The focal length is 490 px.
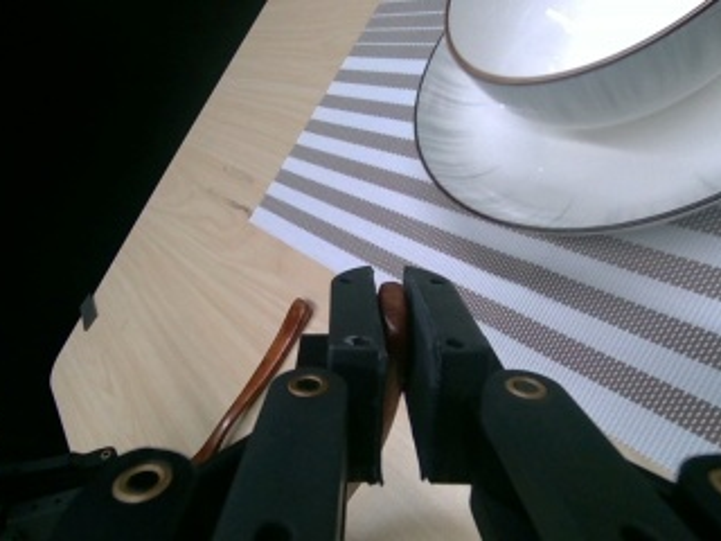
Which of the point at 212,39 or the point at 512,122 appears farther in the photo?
the point at 212,39

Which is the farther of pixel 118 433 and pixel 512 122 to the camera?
pixel 118 433

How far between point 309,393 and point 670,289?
16.9 cm

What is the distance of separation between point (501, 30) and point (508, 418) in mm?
194

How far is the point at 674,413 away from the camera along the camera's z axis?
171mm

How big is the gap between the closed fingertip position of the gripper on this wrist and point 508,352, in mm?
121

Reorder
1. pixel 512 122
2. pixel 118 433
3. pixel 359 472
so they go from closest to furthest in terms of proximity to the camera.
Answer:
pixel 359 472
pixel 512 122
pixel 118 433

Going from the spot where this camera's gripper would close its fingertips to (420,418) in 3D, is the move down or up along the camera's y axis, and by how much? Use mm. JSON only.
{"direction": "down", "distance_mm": 18}

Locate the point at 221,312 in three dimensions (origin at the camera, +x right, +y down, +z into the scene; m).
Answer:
(-0.103, 0.031, 0.357)

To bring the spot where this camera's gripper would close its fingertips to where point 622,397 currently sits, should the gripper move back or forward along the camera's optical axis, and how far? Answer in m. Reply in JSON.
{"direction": "forward", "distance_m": 0.069}

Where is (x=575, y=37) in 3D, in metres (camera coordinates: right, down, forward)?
(0.090, -0.098, 0.210)

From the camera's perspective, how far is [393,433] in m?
0.234

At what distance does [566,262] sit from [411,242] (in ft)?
0.276

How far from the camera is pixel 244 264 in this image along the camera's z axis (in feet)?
1.183

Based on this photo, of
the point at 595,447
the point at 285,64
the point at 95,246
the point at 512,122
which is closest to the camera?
the point at 595,447

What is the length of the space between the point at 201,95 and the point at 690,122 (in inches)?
20.44

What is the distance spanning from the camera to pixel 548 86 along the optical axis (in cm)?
16.3

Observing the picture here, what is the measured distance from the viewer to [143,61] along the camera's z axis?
0.533 m

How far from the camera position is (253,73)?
18.65 inches

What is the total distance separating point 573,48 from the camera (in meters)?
0.209

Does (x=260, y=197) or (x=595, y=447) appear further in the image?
(x=260, y=197)

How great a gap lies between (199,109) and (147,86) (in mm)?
62

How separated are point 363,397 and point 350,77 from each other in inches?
13.15

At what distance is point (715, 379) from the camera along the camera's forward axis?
16.8 cm

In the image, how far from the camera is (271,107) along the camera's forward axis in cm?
42.6

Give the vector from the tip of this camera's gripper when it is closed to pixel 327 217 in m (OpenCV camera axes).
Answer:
(-0.025, -0.041, 0.209)

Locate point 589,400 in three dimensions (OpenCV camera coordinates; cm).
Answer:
(8.6, 4.9, 18.8)
